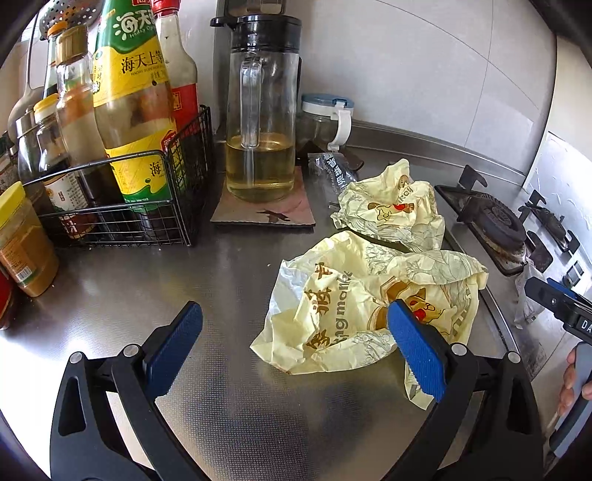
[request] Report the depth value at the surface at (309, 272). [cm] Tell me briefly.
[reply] The depth of the surface at (309, 272) is 12.5 cm.
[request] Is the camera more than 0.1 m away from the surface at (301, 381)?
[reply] yes
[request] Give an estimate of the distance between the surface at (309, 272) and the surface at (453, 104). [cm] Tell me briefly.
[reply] The surface at (453, 104) lies at a distance from the surface at (309, 272) of about 57.1 cm.
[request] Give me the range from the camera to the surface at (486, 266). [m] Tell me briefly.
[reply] The surface at (486, 266) lies at roughly 0.198 m from the camera.
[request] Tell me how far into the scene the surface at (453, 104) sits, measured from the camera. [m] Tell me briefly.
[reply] The surface at (453, 104) is at a depth of 0.382 m.
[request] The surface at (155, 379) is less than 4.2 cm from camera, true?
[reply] no
